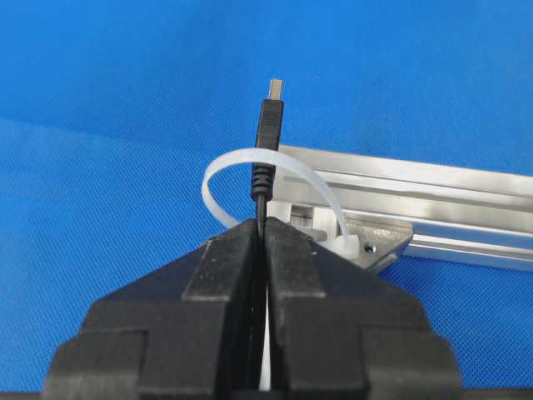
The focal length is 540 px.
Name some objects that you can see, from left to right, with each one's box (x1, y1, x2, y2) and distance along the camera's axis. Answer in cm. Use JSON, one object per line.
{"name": "white zip tie", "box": [202, 148, 359, 259], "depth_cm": 18.4}
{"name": "silver aluminum rail", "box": [269, 146, 533, 271], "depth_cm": 20.2}
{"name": "metal bracket", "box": [269, 202, 413, 272], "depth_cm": 20.0}

